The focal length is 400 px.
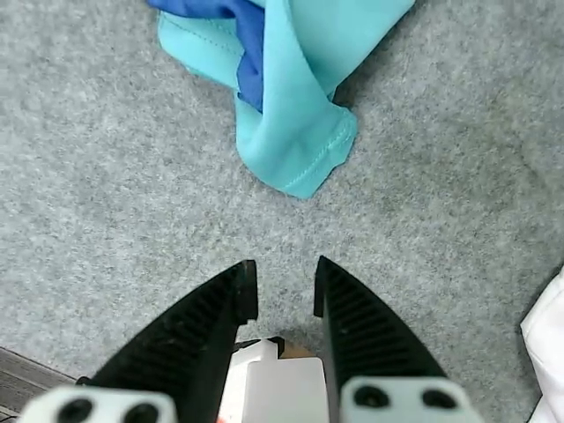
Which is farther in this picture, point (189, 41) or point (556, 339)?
point (556, 339)

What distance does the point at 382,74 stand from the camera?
18.9 cm

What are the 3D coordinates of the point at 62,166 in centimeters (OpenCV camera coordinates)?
(-10.7, -2.1, 20.6)

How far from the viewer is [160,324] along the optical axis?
100 mm

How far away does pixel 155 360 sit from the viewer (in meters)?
0.088

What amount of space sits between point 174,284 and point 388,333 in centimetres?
15.8

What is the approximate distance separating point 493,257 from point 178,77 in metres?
0.191

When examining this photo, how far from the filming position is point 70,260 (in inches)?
8.89

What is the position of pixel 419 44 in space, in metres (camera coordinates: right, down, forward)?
(0.069, -0.075, 0.184)

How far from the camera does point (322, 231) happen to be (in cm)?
21.6

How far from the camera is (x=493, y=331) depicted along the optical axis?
0.780 ft

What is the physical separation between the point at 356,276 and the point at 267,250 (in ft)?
0.171

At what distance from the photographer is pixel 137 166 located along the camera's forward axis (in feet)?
0.672

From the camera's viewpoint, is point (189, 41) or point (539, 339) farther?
point (539, 339)

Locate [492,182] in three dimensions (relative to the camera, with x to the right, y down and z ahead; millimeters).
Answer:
(114, -13, 206)

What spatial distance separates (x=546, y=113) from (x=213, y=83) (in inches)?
6.36

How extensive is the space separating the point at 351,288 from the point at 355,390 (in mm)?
41

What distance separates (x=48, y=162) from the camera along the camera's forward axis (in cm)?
20.5

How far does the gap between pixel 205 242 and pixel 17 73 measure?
0.122 m

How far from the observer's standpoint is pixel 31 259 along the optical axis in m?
0.226
